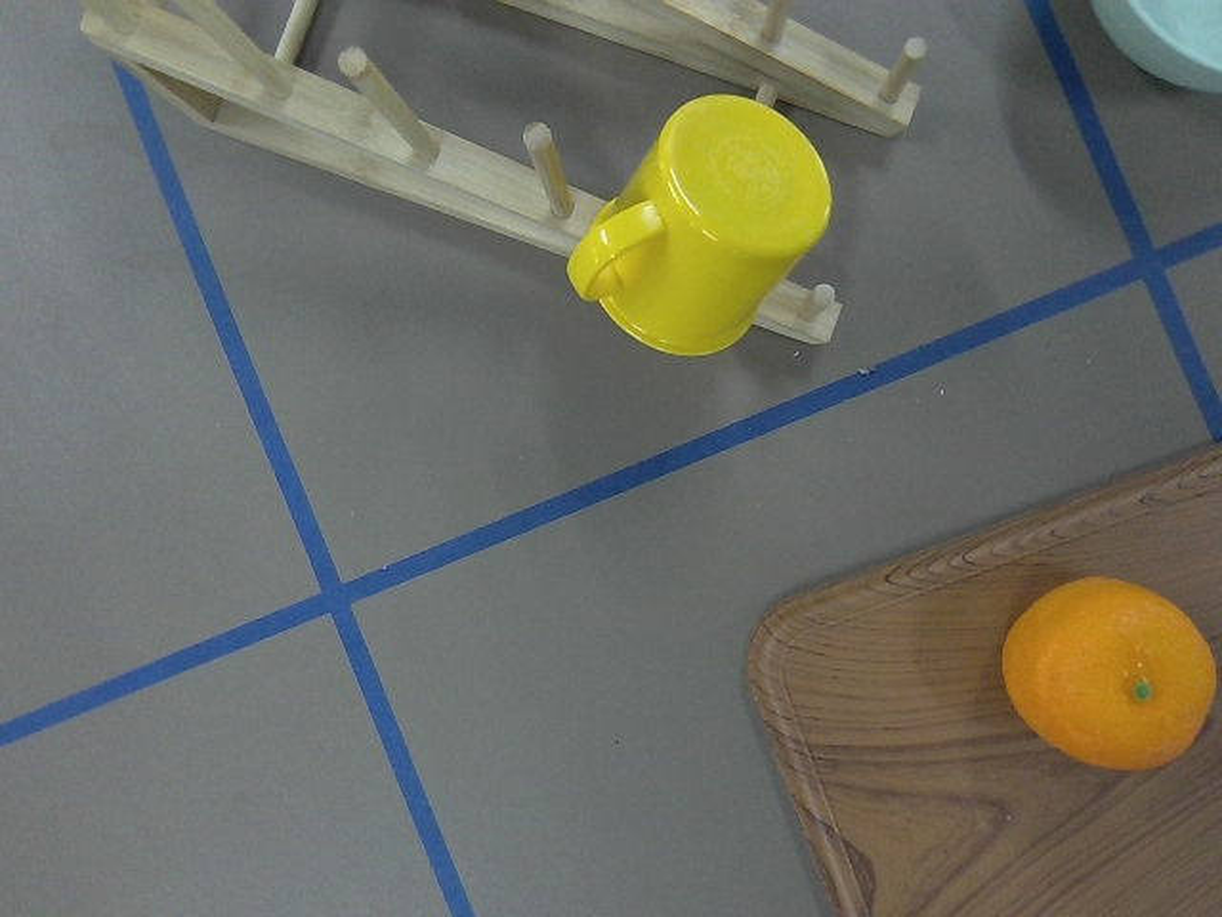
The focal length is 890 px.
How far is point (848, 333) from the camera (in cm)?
40.2
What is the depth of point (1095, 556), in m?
0.383
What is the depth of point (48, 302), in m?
0.418
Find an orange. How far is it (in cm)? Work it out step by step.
Position in the image: (1108, 673)
Opposite edges: (1067, 756), (1150, 590)
Apparent span = √((1150 - 1067)² + (756 - 590)²) = 186 px
Actual span ≈ 7.2 cm
Distance = focal length × actual span / apparent span = 890 × 7.2 / 186 = 34.5 cm
